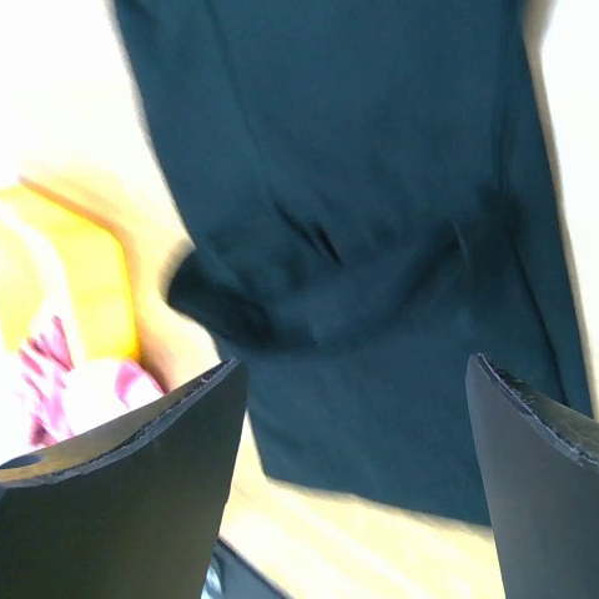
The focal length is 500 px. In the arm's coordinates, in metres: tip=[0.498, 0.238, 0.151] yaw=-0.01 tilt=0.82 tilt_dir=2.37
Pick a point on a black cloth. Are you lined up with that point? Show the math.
Black cloth: pixel (350, 149)
Where the gripper would land, going straight down: (499, 283)
Offset right in the image ≈ -0.082 m
Offset up in the image ≈ 0.057 m
Image right, in the arm's axes = (cos(yaw), sin(yaw)) = (cos(-0.01), sin(-0.01)) = (1.000, -0.010)
Image up, in the arm's axes = (-sin(yaw), cos(yaw)) = (0.010, 1.000)
Move = offset right × image right + offset up × image up = -0.082 × (1.000, -0.010) + 0.057 × (0.010, 1.000) = (-0.081, 0.058) m
New position = tip + move = (0.498, 0.238) + (-0.081, 0.058) = (0.417, 0.296) m
Distance to move = √((-0.081)² + 0.058²) = 0.100 m
Lined up (within 0.02 m)? 0.100 ≥ 0.02, so no
